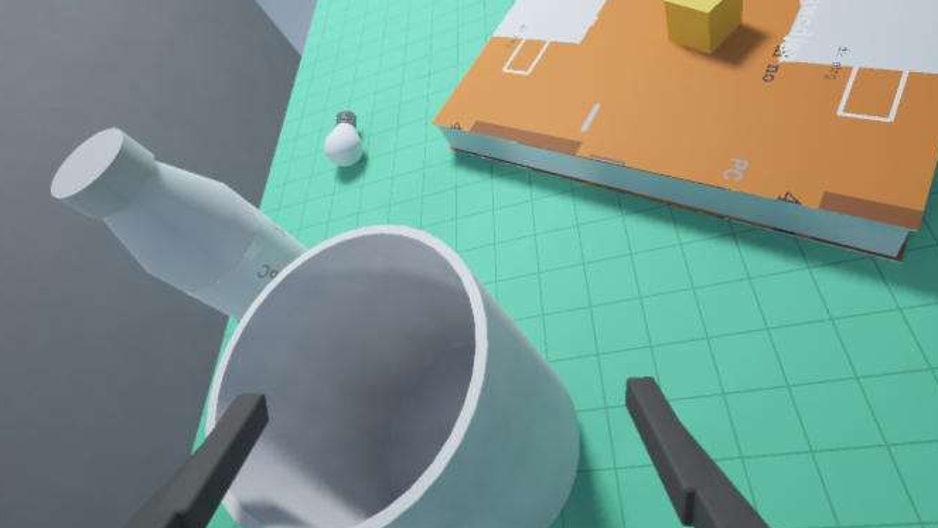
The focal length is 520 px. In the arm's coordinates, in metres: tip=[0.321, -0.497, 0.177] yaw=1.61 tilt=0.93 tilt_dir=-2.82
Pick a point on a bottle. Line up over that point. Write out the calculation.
Bottle: at (177, 221)
Going straight down, the gripper lands at: (534, 454)
Offset right in the picture ≈ -0.097 m
Offset up in the picture ≈ 0.071 m
Picture right, in the arm's axes = (cos(yaw), sin(yaw)) = (cos(1.61), sin(1.61)) = (-0.039, 0.999)
Picture up, in the arm's axes = (-sin(yaw), cos(yaw)) = (-0.999, -0.039)
Move = offset right × picture right + offset up × picture up = -0.097 × (-0.039, 0.999) + 0.071 × (-0.999, -0.039) = (-0.067, -0.100) m
Target = tip + move = (0.321, -0.497) + (-0.067, -0.100) = (0.254, -0.597) m
Distance to move = √((-0.067)² + (-0.100)²) = 0.120 m
Already lined up (within 0.02 m)? 0.120 ≥ 0.02, so no
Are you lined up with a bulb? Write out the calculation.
Bulb: at (344, 140)
Going straight down, the gripper lands at: (534, 454)
Offset right in the picture ≈ -0.102 m
Offset up in the picture ≈ 0.194 m
Picture right, in the arm's axes = (cos(yaw), sin(yaw)) = (cos(1.61), sin(1.61)) = (-0.039, 0.999)
Picture up, in the arm's axes = (-sin(yaw), cos(yaw)) = (-0.999, -0.039)
Move = offset right × picture right + offset up × picture up = -0.102 × (-0.039, 0.999) + 0.194 × (-0.999, -0.039) = (-0.190, -0.109) m
Target = tip + move = (0.321, -0.497) + (-0.190, -0.109) = (0.131, -0.606) m
Distance to move = √((-0.190)² + (-0.109)²) = 0.219 m
Lined up (within 0.02 m)? 0.219 ≥ 0.02, so no
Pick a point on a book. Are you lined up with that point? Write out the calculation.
Book: at (744, 113)
Going straight down, the gripper lands at: (534, 454)
Offset right in the picture ≈ 0.116 m
Offset up in the picture ≈ 0.124 m
Picture right, in the arm's axes = (cos(yaw), sin(yaw)) = (cos(1.61), sin(1.61)) = (-0.039, 0.999)
Picture up, in the arm's axes = (-sin(yaw), cos(yaw)) = (-0.999, -0.039)
Move = offset right × picture right + offset up × picture up = 0.116 × (-0.039, 0.999) + 0.124 × (-0.999, -0.039) = (-0.128, 0.111) m
Target = tip + move = (0.321, -0.497) + (-0.128, 0.111) = (0.193, -0.386) m
Distance to move = √((-0.128)² + 0.111²) = 0.169 m
Lined up (within 0.02 m)? 0.169 ≥ 0.02, so no
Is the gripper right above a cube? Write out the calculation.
Cube: at (705, 10)
Going straight down, the gripper lands at: (534, 454)
Offset right in the picture ≈ 0.112 m
Offset up in the picture ≈ 0.169 m
Picture right, in the arm's axes = (cos(yaw), sin(yaw)) = (cos(1.61), sin(1.61)) = (-0.039, 0.999)
Picture up, in the arm's axes = (-sin(yaw), cos(yaw)) = (-0.999, -0.039)
Move = offset right × picture right + offset up × picture up = 0.112 × (-0.039, 0.999) + 0.169 × (-0.999, -0.039) = (-0.173, 0.105) m
Target = tip + move = (0.321, -0.497) + (-0.173, 0.105) = (0.148, -0.392) m
Distance to move = √((-0.173)² + 0.105²) = 0.202 m
Lined up (within 0.02 m)? 0.202 ≥ 0.02, so no
